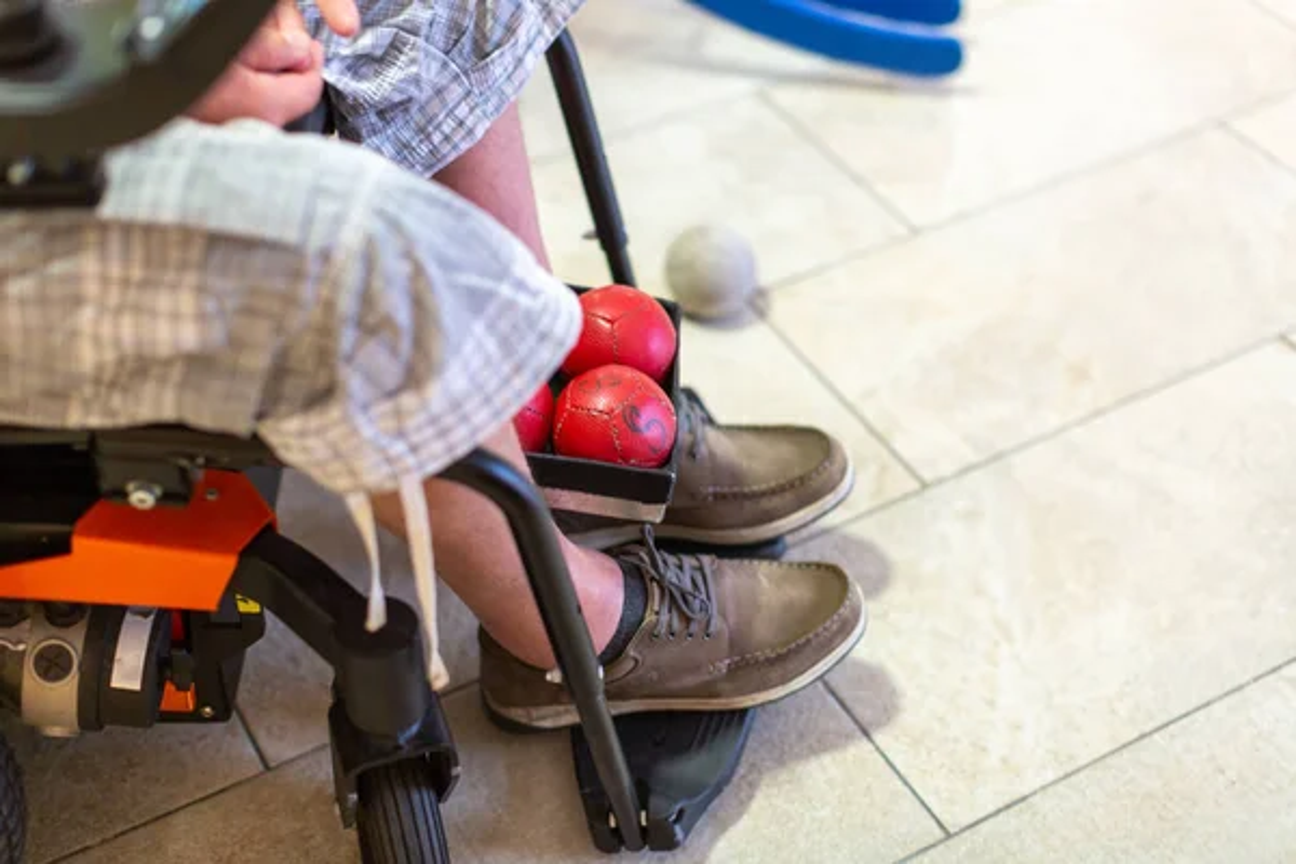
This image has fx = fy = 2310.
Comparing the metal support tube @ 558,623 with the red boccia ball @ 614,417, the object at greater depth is the red boccia ball.
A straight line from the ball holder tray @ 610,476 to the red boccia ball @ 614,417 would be 0.05m long.
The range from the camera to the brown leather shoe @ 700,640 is 1.68m.
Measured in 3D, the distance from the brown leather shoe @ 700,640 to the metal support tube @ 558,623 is 0.29m.
